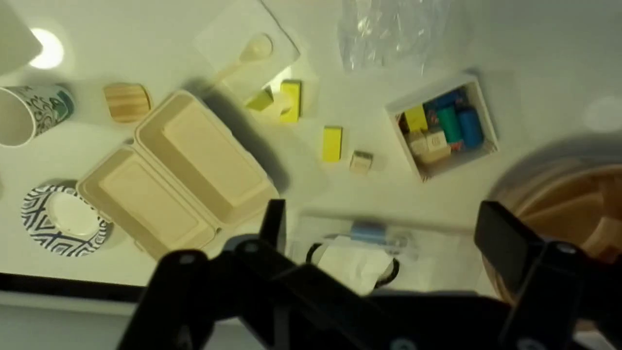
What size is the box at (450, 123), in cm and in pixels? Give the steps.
True size ≈ 14.2 cm
Endpoints: (400, 144), (487, 109)
Size in pixels = √((487 - 400)² + (144 - 109)²) = 94 px
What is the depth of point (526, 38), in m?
0.54
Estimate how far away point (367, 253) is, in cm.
68.8
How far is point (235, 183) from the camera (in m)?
0.64
